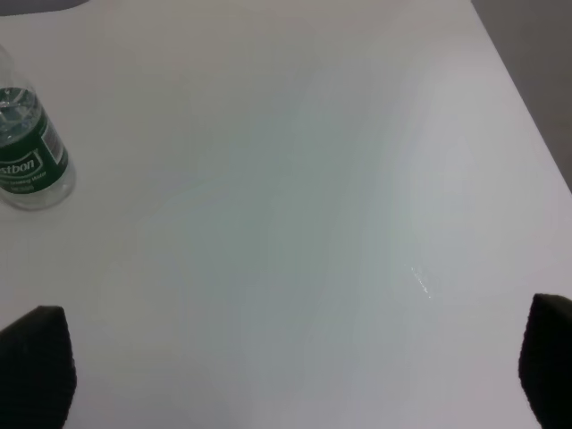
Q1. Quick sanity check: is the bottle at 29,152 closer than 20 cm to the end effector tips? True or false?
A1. False

